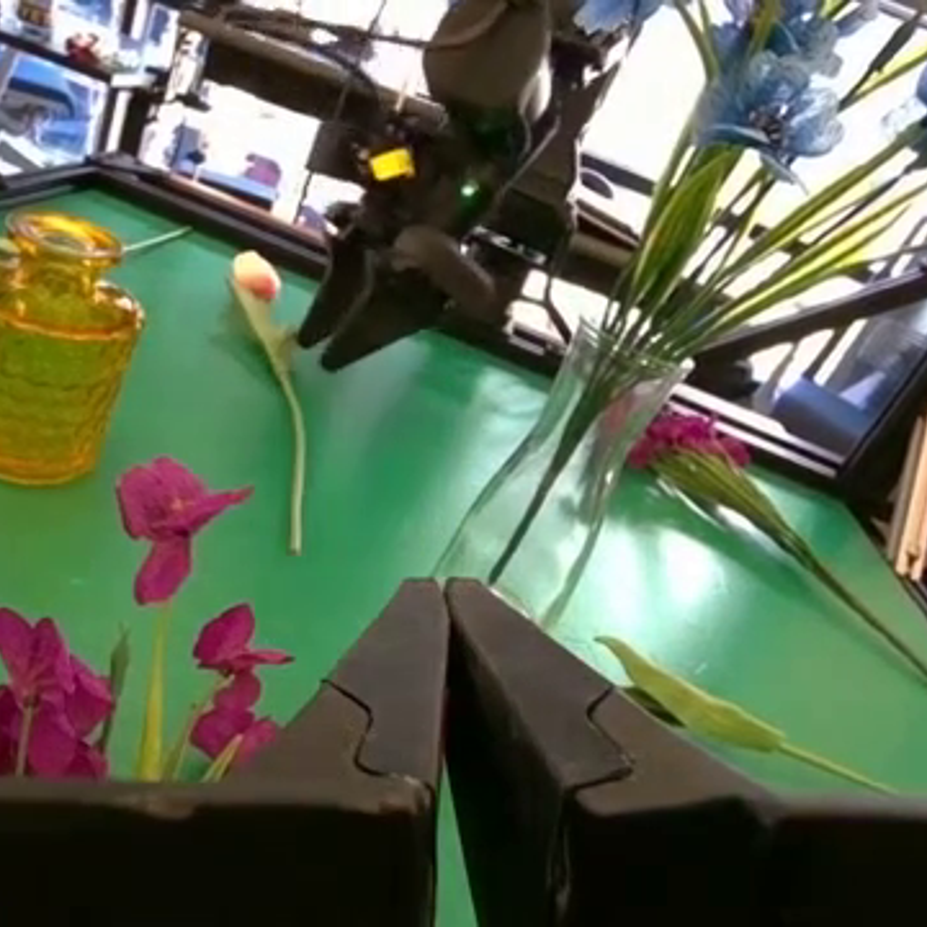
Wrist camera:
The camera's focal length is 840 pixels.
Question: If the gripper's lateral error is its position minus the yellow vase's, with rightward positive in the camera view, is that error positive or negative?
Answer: Positive.

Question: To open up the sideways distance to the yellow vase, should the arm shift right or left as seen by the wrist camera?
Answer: Right.

